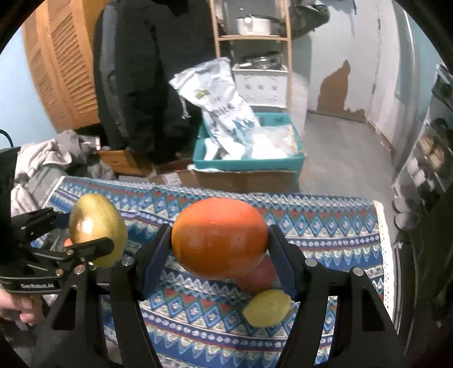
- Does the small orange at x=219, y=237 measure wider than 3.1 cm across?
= yes
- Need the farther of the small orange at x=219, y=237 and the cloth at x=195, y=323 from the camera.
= cloth
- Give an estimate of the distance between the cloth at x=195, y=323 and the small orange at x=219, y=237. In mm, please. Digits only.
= 265
